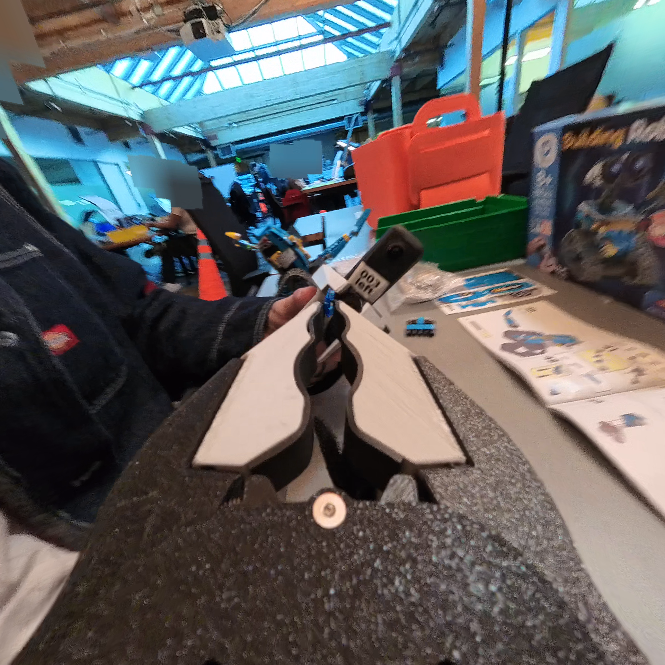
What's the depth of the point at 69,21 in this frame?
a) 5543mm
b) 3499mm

b

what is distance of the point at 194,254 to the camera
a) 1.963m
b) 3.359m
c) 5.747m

b

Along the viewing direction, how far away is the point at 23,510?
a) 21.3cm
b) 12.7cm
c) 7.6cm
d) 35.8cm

a

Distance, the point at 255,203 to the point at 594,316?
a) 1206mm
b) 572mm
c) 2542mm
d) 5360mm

d

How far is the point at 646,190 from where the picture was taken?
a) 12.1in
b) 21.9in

a

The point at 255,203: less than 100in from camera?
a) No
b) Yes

a

